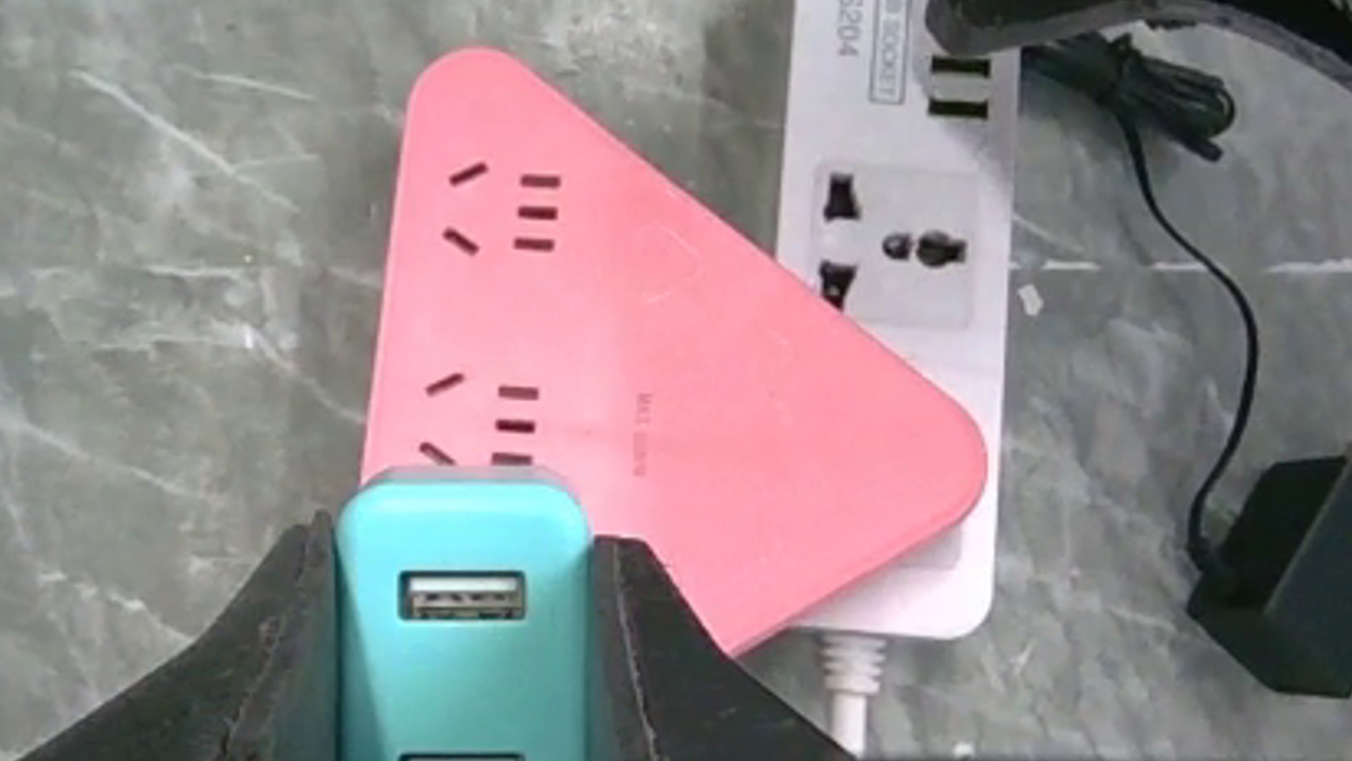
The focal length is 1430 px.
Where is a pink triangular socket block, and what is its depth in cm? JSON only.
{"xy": [615, 352], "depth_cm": 27.0}
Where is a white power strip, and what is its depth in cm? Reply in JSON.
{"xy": [897, 188], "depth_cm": 30.2}
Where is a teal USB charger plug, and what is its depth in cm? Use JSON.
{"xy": [461, 546], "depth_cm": 14.2}
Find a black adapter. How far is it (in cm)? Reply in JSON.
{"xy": [1320, 555], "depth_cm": 33.7}
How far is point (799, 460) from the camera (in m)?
0.263
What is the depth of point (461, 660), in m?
0.141
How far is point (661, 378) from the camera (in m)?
0.268
